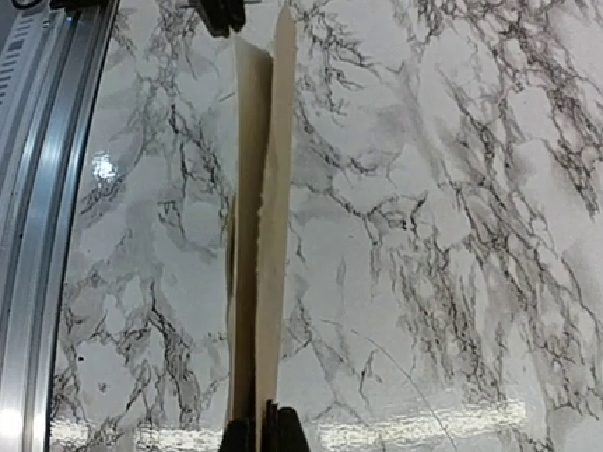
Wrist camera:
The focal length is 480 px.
(1) Okay, the spot at (x=67, y=330) versus the spot at (x=417, y=53): which one's closer to the camera?
Solution: The spot at (x=67, y=330).
(2) how far away is the spot at (x=258, y=38) from the camera in this shot
Use cm. No need to be exact.
Solution: ~40 centimetres.
(3) The spot at (x=516, y=396): less than 11 centimetres from camera? (Y/N)
Solution: N.
(4) what is distance of the spot at (x=451, y=170) to the camera
Use cm. No need to be exact.
Solution: ~34 centimetres.
(5) Distance of the spot at (x=516, y=396) relative to the spot at (x=258, y=38) in cm? No need to be exact.
Solution: ~34 centimetres.
(6) Does the spot at (x=32, y=441) lie beyond 53 centimetres of the camera? (Y/N)
Solution: N.
